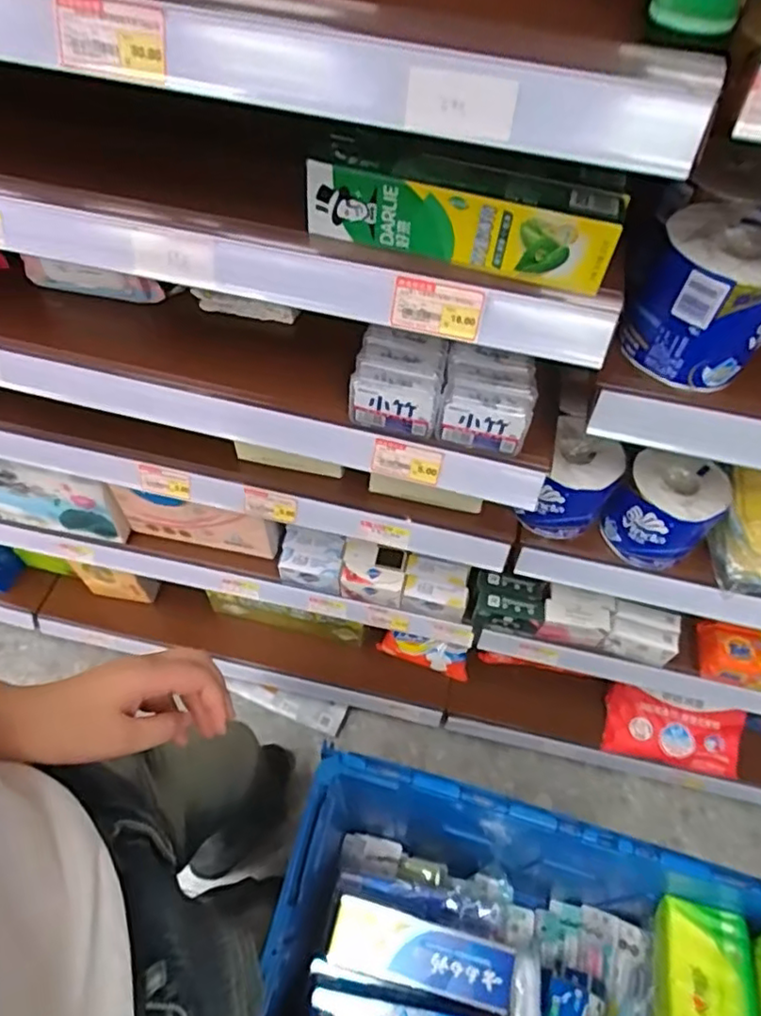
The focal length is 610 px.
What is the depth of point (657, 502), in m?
0.667
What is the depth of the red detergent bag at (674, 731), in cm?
118.4
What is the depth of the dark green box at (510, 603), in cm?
95.9
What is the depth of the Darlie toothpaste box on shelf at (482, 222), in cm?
46.8
